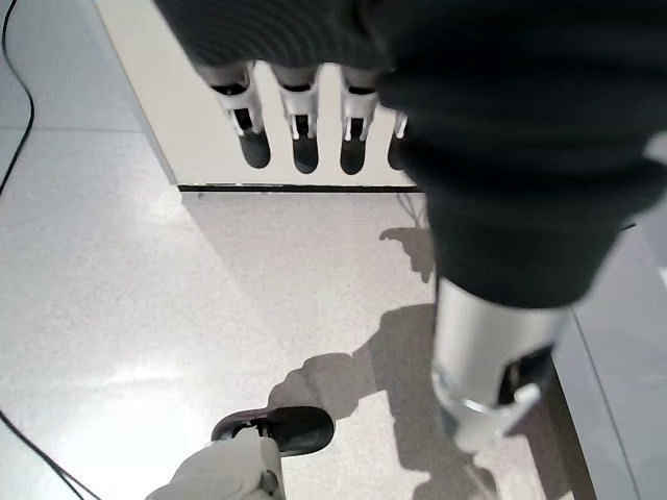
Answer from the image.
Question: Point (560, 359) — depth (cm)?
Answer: 49.0 cm

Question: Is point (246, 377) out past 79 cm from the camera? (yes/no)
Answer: No

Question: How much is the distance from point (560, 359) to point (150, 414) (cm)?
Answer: 61.8 cm

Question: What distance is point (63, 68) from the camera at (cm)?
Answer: 70.8 cm

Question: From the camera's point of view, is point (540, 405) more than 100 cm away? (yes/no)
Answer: No

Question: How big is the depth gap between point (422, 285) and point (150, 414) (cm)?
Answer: 12.2 cm

